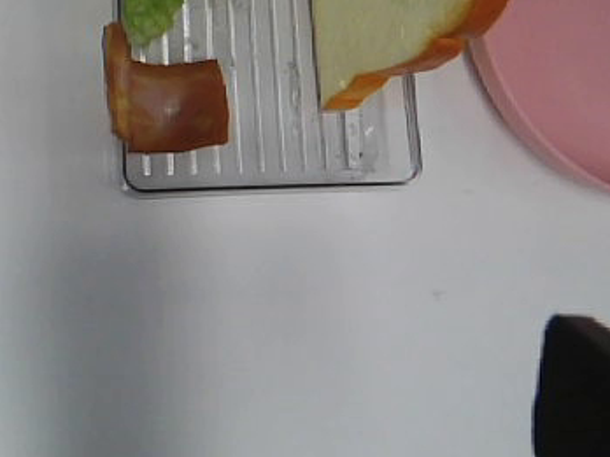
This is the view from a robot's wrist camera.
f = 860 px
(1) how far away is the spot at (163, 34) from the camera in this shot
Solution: 400 millimeters
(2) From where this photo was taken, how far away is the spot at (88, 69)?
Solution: 390 millimeters
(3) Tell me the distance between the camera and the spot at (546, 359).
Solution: 122 millimeters
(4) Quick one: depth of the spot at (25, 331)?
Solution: 371 millimeters
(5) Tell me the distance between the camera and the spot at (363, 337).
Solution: 421 millimeters
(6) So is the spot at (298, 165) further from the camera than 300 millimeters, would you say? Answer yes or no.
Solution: yes
